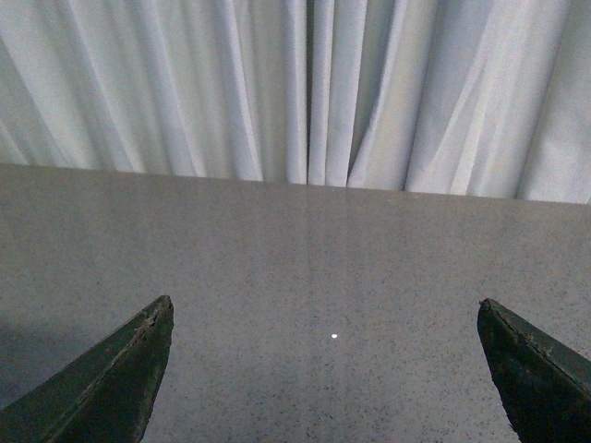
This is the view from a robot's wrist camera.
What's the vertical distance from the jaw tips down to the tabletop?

227 mm

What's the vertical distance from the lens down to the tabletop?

299 mm

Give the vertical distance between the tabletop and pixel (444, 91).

178 mm

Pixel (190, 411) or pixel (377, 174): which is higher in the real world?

Pixel (377, 174)

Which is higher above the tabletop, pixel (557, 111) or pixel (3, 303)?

Pixel (557, 111)

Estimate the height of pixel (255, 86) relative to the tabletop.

172 mm

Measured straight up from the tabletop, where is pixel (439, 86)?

184 mm

